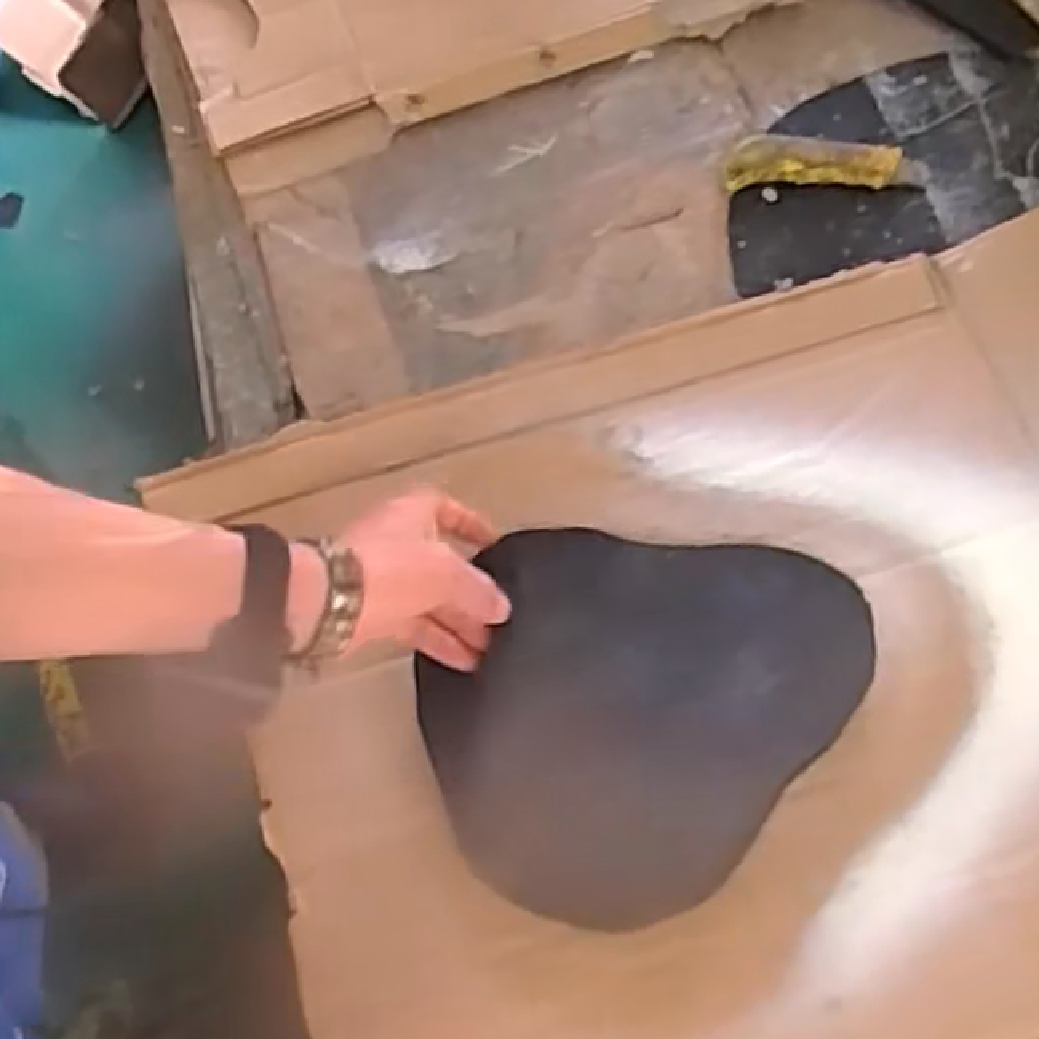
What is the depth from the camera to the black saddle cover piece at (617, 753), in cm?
65.4
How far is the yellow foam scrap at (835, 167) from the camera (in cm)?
79.7
